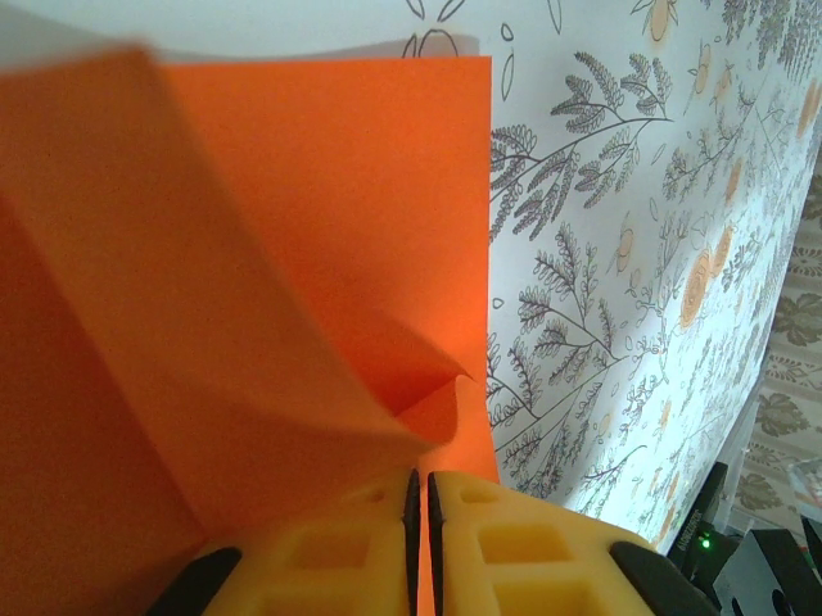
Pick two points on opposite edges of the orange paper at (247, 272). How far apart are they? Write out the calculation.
Real size ≈ 5.8 cm
Edge pixels: (247, 66), (247, 524)
Size in pixels = 524 - 66 = 458 px
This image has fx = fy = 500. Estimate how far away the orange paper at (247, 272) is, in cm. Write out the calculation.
Distance from the camera = focal length × real size / size in pixels = 500 × 5.8 / 458 = 6.3 cm
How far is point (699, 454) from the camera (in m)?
0.383
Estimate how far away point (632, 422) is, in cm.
21.1
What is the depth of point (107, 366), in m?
0.050
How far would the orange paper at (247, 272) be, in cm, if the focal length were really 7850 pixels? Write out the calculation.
Distance from the camera = focal length × real size / size in pixels = 7850 × 5.8 / 458 = 99.4 cm
